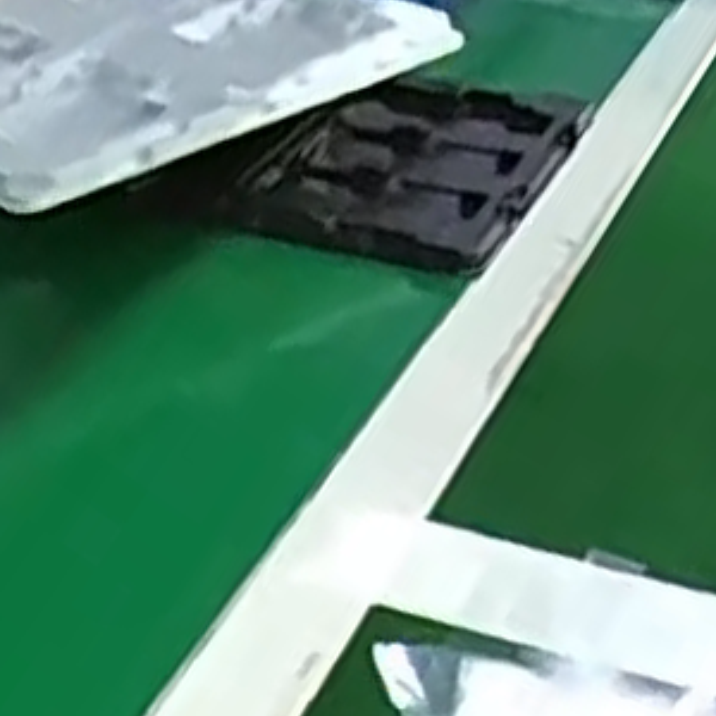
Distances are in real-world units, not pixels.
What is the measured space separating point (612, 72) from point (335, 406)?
525 millimetres

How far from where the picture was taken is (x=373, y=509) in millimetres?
611

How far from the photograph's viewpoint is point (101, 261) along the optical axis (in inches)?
32.22

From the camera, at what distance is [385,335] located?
2.634 feet

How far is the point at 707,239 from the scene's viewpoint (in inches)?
31.82

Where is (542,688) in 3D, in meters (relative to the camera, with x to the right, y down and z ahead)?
(0.058, 0.103, 0.521)

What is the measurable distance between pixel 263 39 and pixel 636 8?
15.45 inches

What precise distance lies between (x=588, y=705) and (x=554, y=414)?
19.7 centimetres

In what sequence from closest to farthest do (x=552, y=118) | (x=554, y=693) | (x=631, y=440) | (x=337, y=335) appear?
(x=554, y=693)
(x=631, y=440)
(x=337, y=335)
(x=552, y=118)

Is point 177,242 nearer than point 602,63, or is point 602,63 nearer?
point 177,242

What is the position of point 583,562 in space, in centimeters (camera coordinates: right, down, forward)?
(7.8, 7.1, 57.7)

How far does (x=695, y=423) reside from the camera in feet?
2.25

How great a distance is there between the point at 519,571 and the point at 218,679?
116mm

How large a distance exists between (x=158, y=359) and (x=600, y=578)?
1.035 feet

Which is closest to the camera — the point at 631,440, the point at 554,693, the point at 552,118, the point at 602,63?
the point at 554,693

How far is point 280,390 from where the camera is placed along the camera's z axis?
0.82 m

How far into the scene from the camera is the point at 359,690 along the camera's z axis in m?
0.51

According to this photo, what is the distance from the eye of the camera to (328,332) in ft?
2.65

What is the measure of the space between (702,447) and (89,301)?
1.026 feet

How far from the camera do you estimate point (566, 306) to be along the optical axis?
2.469 ft

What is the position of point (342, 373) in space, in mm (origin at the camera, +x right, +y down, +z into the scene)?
(-7, 8, 812)

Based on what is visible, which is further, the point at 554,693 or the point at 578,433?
the point at 578,433

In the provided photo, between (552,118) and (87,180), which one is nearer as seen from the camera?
(87,180)
